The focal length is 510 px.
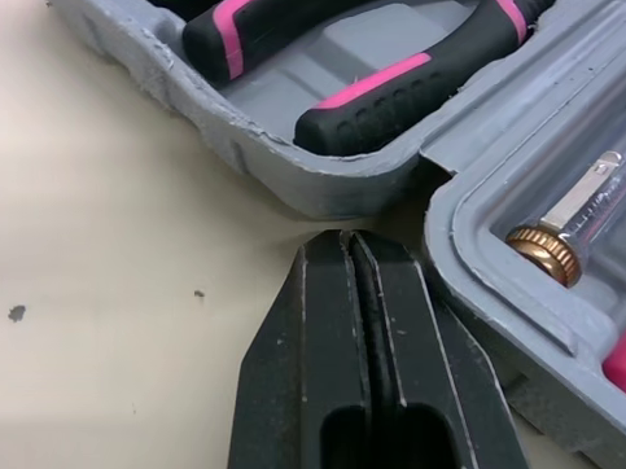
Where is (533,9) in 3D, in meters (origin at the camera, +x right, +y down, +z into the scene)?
(0.050, -0.051, 0.115)

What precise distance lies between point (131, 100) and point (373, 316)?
0.300ft

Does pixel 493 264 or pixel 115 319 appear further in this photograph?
pixel 115 319

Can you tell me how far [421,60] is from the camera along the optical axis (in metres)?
0.105

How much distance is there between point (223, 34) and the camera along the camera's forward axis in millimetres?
109

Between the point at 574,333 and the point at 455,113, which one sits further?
the point at 455,113

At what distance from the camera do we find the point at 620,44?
0.343ft

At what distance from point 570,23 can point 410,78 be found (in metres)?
0.038

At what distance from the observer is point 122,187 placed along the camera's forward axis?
0.114 meters

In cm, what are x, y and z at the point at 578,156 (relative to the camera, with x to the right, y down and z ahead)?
(5.3, -1.6, 10.0)

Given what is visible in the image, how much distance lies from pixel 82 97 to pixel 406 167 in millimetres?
85

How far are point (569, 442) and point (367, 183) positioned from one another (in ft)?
0.170

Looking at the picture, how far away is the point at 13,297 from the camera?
99mm

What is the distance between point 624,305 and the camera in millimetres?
98

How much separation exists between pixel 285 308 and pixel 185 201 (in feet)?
0.168

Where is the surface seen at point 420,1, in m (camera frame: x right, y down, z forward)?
(0.028, -0.060, 0.133)

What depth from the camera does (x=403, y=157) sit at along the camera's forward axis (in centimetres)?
8.6

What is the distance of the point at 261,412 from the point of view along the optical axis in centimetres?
5.6

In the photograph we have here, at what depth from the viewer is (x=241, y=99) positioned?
0.390ft

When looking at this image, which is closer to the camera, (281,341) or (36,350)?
(281,341)

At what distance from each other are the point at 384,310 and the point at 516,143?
0.042 metres
